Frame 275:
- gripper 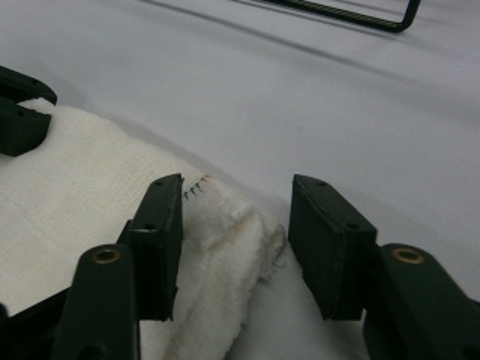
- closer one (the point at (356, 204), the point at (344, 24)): point at (356, 204)
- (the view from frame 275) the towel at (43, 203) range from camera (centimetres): 11
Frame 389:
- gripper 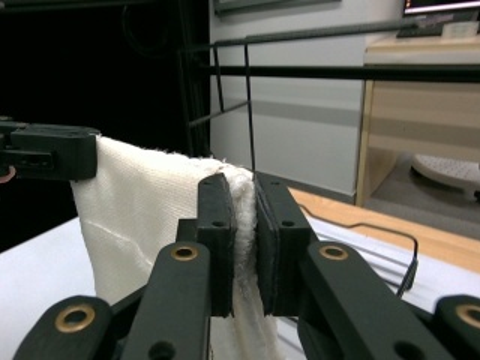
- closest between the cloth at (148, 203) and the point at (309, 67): cloth at (148, 203)
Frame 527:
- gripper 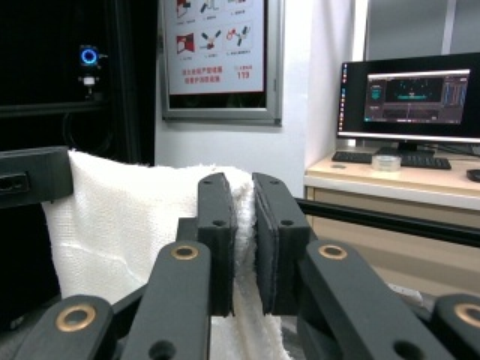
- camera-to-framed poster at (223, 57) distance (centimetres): 137
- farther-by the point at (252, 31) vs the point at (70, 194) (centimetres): 113
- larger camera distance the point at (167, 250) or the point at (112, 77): point at (112, 77)
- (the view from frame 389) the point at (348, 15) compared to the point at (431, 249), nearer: point at (431, 249)
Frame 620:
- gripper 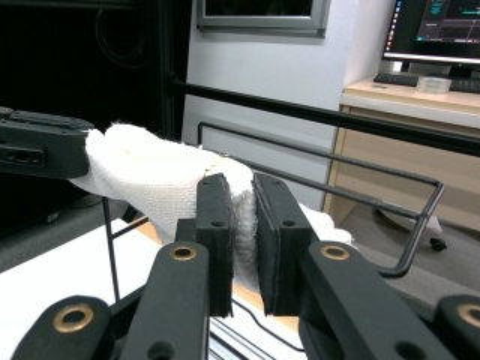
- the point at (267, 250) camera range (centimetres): 8
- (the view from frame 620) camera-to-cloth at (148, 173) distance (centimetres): 12
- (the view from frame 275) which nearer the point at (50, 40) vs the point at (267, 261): point at (267, 261)
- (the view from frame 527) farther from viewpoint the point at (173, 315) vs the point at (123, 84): point at (123, 84)
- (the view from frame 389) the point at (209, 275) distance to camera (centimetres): 6
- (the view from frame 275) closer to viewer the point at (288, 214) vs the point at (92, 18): point at (288, 214)
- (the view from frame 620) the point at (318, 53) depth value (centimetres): 127
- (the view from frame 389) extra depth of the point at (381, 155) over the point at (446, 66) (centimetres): 77
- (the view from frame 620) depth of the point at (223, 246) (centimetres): 8
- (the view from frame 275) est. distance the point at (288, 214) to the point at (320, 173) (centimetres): 2
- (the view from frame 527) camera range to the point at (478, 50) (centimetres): 146
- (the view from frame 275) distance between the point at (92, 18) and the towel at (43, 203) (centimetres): 15
